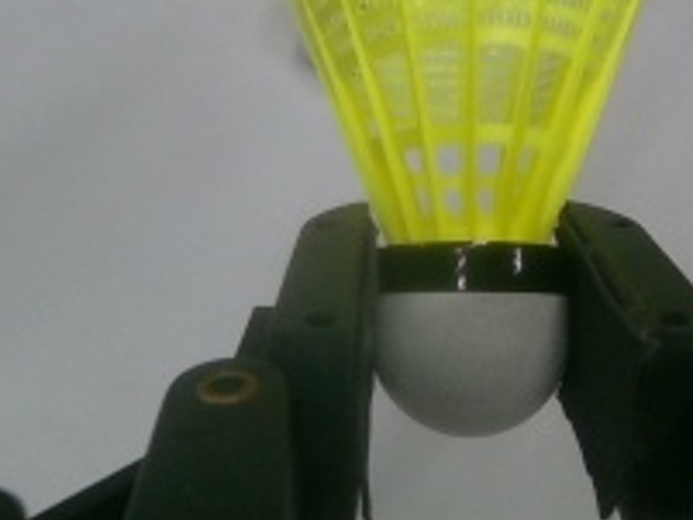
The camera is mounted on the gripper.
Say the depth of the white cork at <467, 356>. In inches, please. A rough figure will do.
roughly 3 inches

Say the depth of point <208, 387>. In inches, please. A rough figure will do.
roughly 3 inches

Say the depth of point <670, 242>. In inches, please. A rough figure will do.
roughly 11 inches

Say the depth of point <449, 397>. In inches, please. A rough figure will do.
roughly 3 inches

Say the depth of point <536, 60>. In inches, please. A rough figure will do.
roughly 3 inches

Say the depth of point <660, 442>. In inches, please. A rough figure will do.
roughly 3 inches

